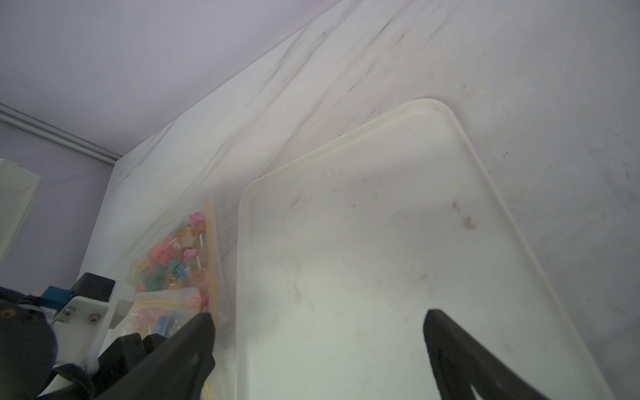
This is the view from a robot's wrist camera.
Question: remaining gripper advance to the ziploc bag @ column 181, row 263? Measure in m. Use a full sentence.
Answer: Projected onto the approach axis, the distance from the fingertips to the ziploc bag @ column 181, row 263 comes to 0.190 m.

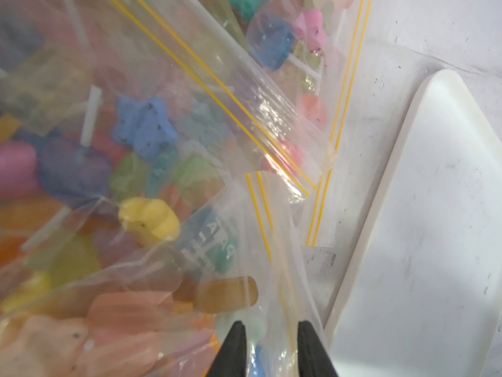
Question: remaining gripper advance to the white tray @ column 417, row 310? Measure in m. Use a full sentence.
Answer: Projected onto the approach axis, the distance from the fingertips to the white tray @ column 417, row 310 comes to 0.090 m.

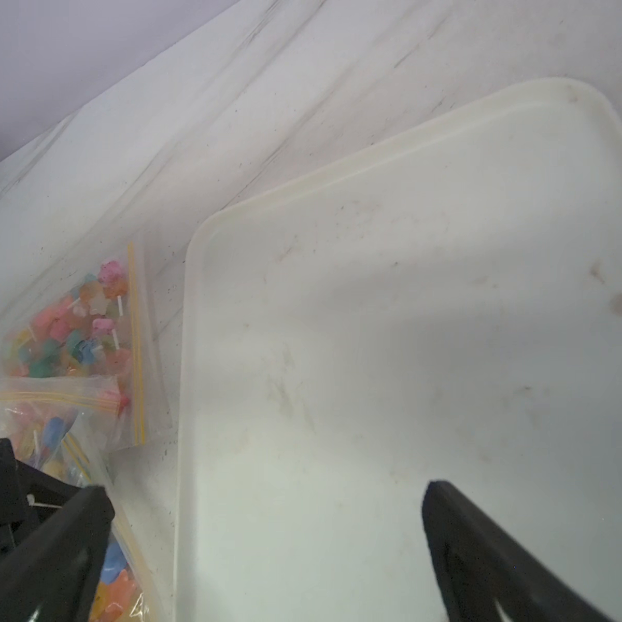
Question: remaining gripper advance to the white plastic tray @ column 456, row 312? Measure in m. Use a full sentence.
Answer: Projected onto the approach axis, the distance from the fingertips to the white plastic tray @ column 456, row 312 comes to 0.105 m.

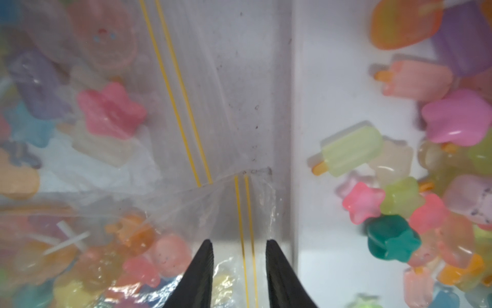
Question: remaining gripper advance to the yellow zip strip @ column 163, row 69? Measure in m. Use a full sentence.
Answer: Projected onto the approach axis, the distance from the fingertips to the yellow zip strip @ column 163, row 69 comes to 0.021 m.

